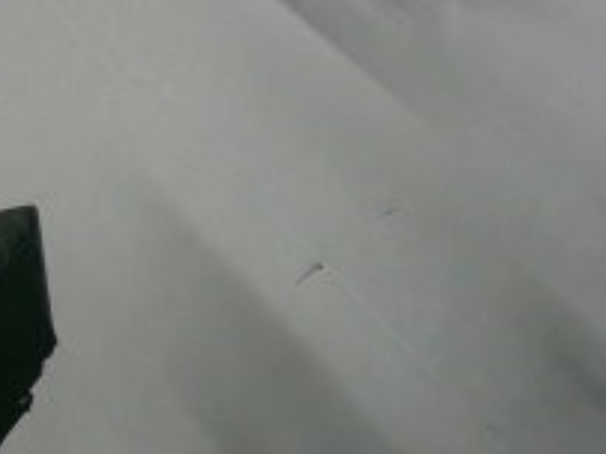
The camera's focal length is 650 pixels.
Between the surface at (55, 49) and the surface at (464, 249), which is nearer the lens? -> the surface at (464, 249)
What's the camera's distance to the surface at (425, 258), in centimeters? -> 12 cm
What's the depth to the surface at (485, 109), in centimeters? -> 13 cm
